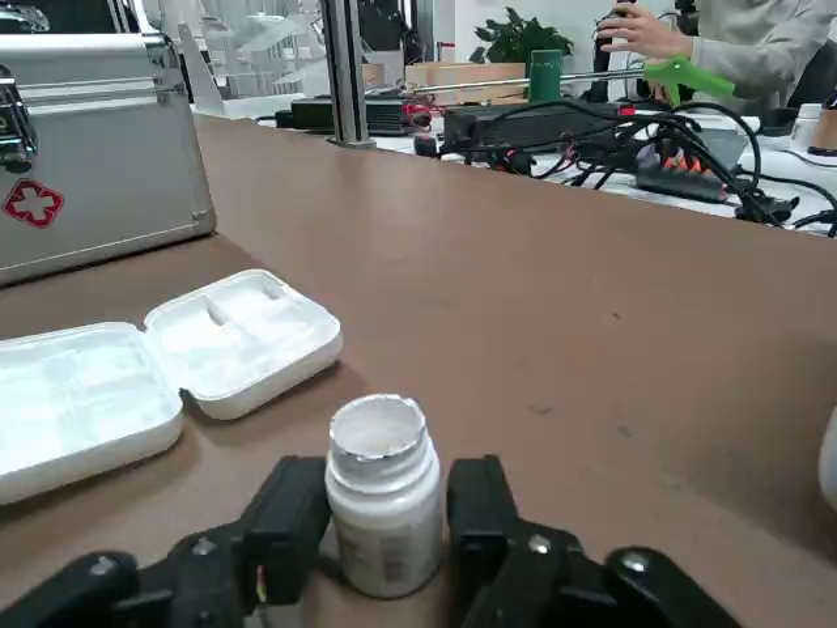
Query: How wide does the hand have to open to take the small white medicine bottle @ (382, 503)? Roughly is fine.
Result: 3 cm
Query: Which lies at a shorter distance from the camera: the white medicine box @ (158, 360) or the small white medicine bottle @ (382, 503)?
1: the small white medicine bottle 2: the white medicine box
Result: 1
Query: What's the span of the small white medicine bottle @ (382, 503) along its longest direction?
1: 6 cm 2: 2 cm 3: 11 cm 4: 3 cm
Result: 1
